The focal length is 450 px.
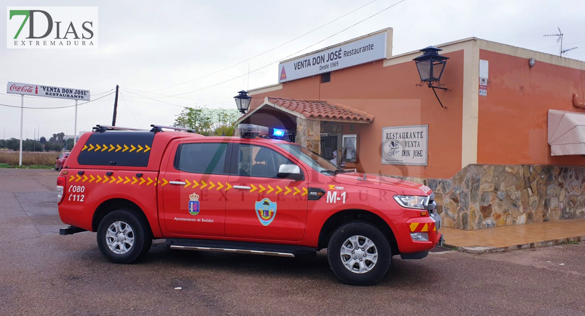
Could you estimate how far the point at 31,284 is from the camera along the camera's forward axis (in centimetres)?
543

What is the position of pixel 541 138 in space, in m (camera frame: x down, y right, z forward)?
(-0.50, 6.45, 11.69)

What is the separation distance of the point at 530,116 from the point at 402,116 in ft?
10.5

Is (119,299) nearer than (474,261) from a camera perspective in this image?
Yes

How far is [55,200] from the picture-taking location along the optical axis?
48.7ft

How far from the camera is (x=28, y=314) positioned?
14.6 feet

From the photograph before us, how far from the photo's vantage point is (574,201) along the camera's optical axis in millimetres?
12766

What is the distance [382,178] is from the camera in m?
6.34

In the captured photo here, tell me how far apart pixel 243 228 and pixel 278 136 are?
6.18 feet

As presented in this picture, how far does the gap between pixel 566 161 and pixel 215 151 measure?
10.4 metres

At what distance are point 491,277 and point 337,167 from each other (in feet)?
8.80

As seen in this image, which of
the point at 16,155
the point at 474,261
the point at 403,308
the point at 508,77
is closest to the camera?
the point at 403,308

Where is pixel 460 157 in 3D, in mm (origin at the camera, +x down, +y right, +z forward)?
(-18, 3803, 10195)

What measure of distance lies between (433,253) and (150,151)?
5052mm

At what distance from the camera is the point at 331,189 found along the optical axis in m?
5.85

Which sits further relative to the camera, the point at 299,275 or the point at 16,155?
the point at 16,155

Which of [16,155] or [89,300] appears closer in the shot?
[89,300]

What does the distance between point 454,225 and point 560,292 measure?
4.71 metres

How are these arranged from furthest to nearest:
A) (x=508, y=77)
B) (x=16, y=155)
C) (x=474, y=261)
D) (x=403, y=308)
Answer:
(x=16, y=155) → (x=508, y=77) → (x=474, y=261) → (x=403, y=308)

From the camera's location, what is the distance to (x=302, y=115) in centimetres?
1167

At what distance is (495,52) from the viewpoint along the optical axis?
1050 cm

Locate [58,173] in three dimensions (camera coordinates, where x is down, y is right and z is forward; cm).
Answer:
(107, -1613, 3109)

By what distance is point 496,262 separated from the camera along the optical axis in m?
7.40
